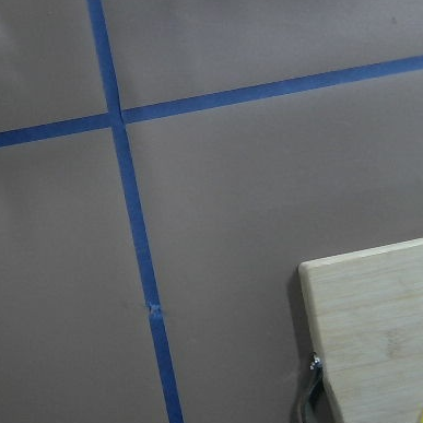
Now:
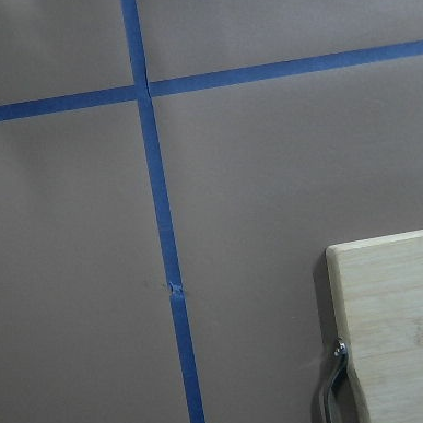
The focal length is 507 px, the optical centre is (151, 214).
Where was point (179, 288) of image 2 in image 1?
[157, 307]
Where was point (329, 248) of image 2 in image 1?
[301, 265]
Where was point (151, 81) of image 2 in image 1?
[124, 108]
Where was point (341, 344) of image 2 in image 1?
[316, 358]
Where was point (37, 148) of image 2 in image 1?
[16, 176]
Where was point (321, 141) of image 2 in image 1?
[290, 161]
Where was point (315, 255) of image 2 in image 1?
[288, 272]
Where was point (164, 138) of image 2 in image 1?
[138, 163]
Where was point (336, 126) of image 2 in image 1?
[304, 146]
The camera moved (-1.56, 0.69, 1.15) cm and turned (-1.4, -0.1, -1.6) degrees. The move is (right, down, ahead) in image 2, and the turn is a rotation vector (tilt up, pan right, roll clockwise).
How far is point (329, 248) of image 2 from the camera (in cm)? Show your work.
Same point in image 1: (301, 265)
Lens distortion: small
Without the rotation = (301, 265) rotated by (1.4, 0.1, 1.6) degrees = (300, 257)
Disparity in x = 300 - 329 = -29 px
Pixels from centre = 300 - 151 = 149 px
Depth = (focal length × move right - pixels from centre × move ahead) / disparity = (507 × (-1.56) - 149 × 1.15) / (-29) = (-790.92 - 171.35) / (-29) = -962.27 / (-29) = 33.2 cm
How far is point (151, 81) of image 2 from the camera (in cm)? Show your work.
Same point in image 1: (124, 108)
Lens distortion: small
Without the rotation = (124, 108) rotated by (1.4, 0.1, 1.6) degrees = (128, 94)
Disparity in x = 128 - 151 = -23 px
Pixels from centre = 128 - 151 = -23 px
Depth = (focal length × move right - pixels from centre × move ahead) / disparity = (507 × (-1.56) - (-23) × 1.15) / (-23) = (-790.92 - (-26.45)) / (-23) = -764.47 / (-23) = 33.2 cm
